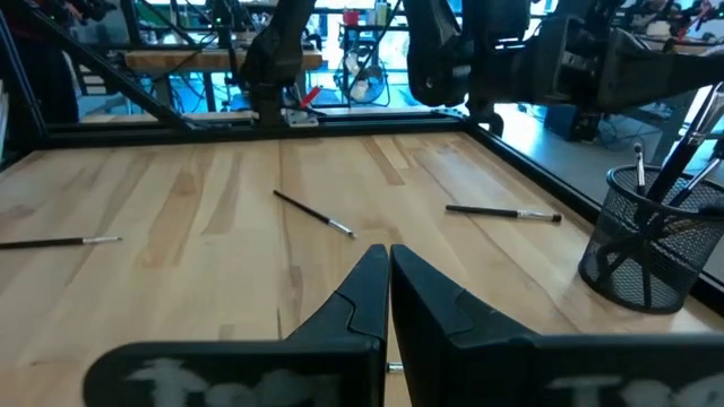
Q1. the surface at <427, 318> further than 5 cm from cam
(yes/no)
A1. yes

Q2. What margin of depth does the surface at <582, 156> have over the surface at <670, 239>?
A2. Around 252.4 cm, I think.

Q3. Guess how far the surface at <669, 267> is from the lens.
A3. About 28.7 cm.

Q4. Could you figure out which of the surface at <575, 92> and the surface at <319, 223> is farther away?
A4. The surface at <319, 223> is further away.

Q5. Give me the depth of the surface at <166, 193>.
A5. That's 45.5 cm.

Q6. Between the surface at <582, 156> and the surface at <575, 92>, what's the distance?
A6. About 296.9 cm.

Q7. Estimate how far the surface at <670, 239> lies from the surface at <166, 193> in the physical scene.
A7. It's about 50.9 cm.

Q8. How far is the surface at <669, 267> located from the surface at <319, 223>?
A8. About 31.4 cm, straight-line.

